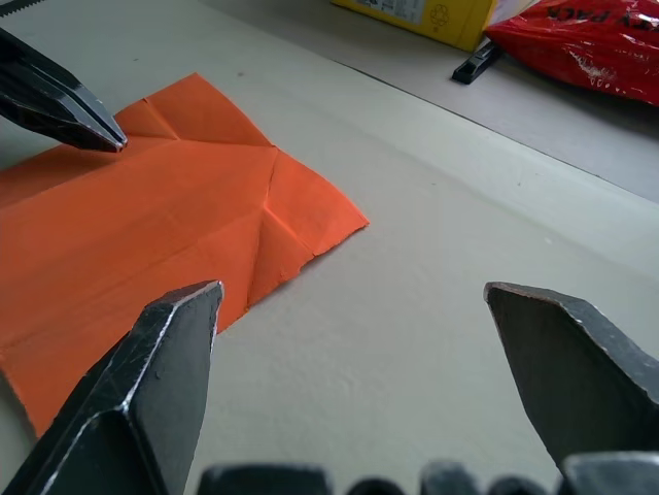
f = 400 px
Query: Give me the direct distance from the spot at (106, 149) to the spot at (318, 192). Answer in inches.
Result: 4.3 inches
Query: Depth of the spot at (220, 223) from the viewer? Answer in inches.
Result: 7.0 inches
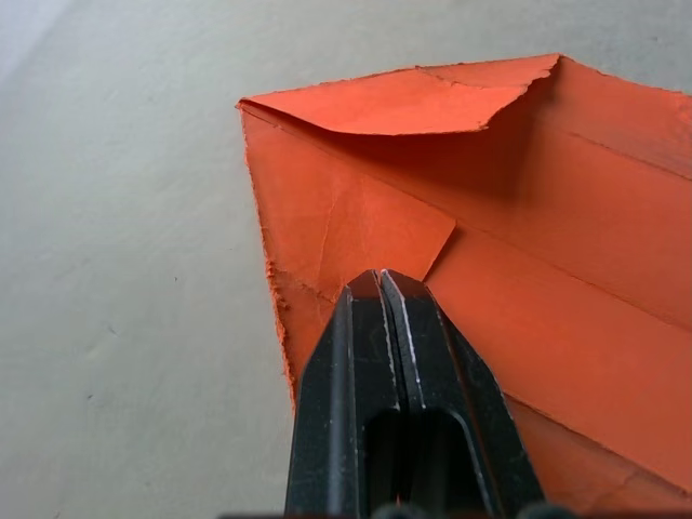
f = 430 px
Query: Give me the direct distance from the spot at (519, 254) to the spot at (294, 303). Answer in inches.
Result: 2.2 inches
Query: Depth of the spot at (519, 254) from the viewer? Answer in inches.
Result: 4.1 inches
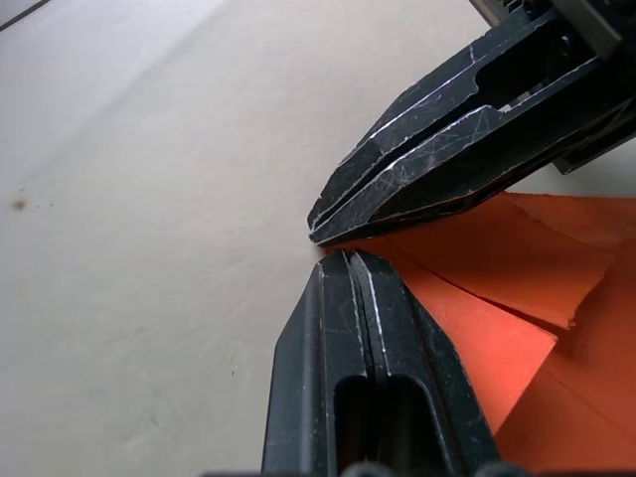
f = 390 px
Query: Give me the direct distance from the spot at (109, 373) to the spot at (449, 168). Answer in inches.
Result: 3.4 inches
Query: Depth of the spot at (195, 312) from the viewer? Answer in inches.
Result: 3.7 inches
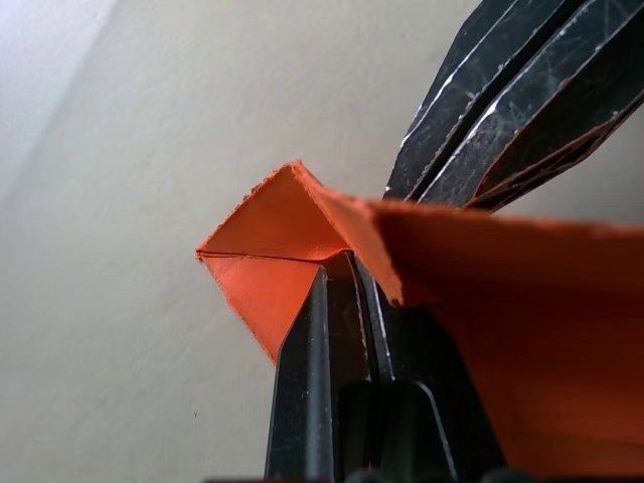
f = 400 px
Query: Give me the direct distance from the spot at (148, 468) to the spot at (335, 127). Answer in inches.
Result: 3.9 inches
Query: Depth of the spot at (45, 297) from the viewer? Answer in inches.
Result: 4.1 inches
